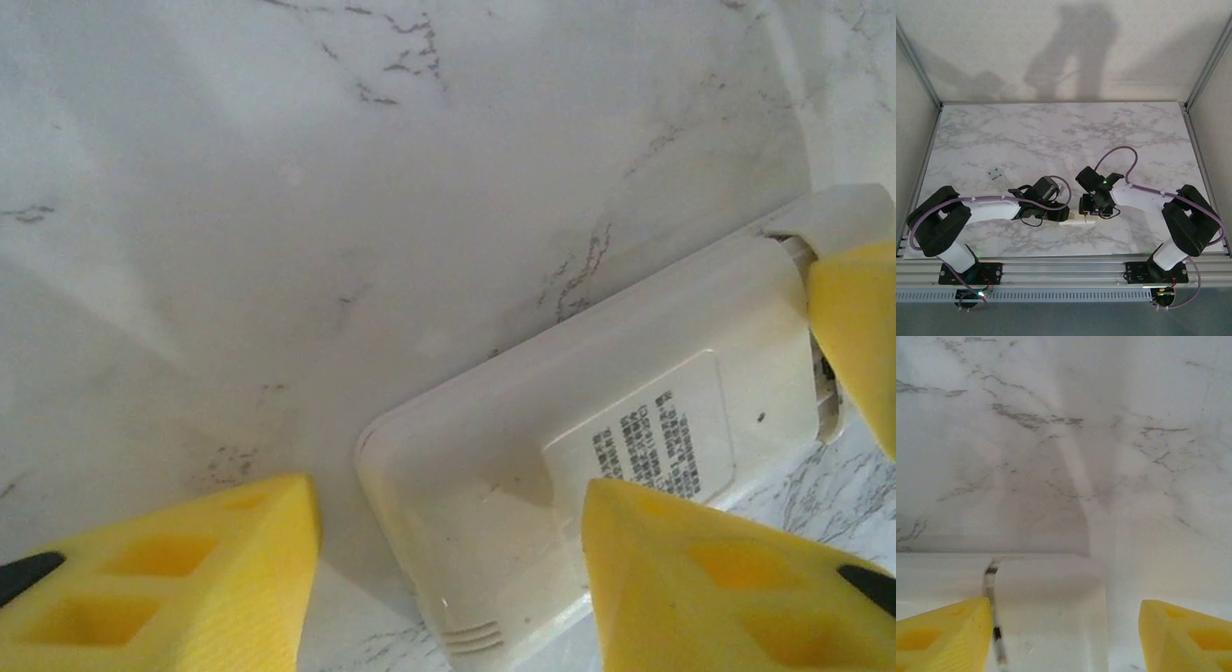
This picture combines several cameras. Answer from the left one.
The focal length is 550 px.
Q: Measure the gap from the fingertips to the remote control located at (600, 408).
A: 3.1 cm
